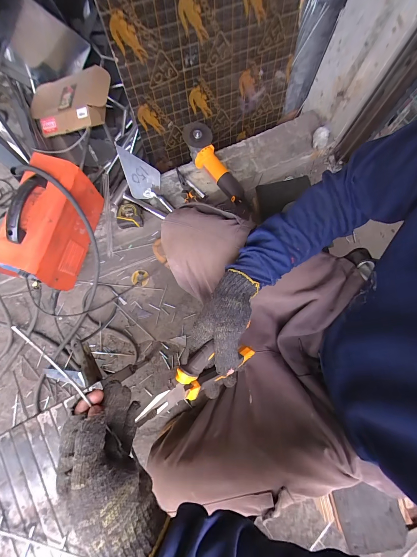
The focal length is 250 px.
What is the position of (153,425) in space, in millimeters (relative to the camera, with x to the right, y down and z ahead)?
(-180, 478, 786)

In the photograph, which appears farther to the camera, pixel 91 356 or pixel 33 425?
pixel 91 356

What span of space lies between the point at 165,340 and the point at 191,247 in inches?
21.12

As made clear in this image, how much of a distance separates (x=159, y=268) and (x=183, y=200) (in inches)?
9.99

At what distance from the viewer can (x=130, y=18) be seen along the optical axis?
0.559 m

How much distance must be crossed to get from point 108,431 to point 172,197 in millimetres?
741

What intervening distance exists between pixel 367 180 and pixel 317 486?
1.395 feet

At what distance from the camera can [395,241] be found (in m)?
0.289

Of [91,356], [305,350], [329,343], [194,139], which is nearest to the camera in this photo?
[329,343]

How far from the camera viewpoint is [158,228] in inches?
35.28

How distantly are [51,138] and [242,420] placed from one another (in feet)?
4.293

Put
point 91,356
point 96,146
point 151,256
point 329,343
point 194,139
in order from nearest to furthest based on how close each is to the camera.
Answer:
point 329,343 < point 91,356 < point 194,139 < point 151,256 < point 96,146

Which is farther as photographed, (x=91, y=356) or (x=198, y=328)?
(x=91, y=356)

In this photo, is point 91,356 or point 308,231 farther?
point 91,356

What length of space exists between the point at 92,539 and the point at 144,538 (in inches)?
1.77

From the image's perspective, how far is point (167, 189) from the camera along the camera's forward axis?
862 mm

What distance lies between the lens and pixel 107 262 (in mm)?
883

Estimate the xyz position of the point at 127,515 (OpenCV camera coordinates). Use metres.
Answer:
(-0.072, 0.212, 0.215)

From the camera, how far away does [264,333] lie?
1.492 feet

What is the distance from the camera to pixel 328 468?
1.179ft

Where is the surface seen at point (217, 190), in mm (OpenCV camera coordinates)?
(29, -306, 860)

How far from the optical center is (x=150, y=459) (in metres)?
0.375

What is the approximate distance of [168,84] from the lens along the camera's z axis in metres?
0.718
